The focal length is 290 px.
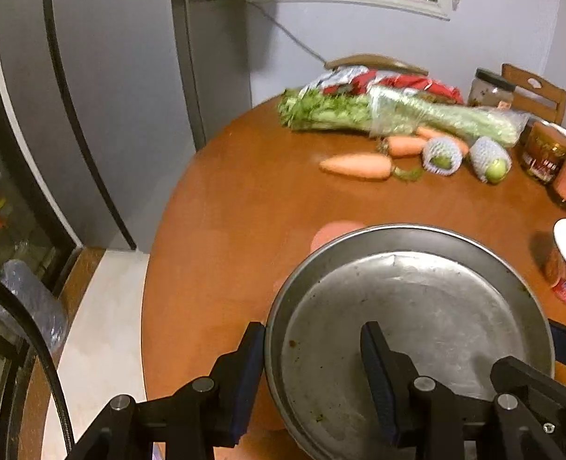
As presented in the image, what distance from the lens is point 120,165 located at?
913 mm

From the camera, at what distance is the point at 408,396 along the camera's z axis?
0.215 feet

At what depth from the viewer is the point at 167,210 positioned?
12.89 inches

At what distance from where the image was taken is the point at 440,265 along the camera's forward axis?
0.15 metres

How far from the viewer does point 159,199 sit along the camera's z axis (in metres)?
1.01

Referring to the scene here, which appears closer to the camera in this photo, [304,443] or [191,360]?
[304,443]

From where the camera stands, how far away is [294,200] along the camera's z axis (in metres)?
0.33

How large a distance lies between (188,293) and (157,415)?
18.6cm

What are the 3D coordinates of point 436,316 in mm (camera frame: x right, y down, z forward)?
(81, 45, 131)

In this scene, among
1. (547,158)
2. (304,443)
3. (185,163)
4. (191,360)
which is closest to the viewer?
(304,443)

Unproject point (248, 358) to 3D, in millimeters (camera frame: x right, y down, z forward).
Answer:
(-13, 43, 91)

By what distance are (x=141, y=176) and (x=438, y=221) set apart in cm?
96.3

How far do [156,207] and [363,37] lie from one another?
1159 millimetres

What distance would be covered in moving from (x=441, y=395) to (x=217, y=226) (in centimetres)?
27.2

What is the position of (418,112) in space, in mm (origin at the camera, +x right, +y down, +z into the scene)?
(195, -180, 367)

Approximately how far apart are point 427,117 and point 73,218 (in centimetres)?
152.3

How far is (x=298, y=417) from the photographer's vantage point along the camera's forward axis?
0.348 feet

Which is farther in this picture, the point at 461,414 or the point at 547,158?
the point at 547,158

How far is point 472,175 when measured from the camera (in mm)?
363

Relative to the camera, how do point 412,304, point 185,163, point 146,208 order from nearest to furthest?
point 412,304 → point 185,163 → point 146,208

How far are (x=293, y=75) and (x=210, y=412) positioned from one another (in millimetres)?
1437

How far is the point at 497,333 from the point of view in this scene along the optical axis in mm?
114

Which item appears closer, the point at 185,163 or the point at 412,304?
the point at 412,304
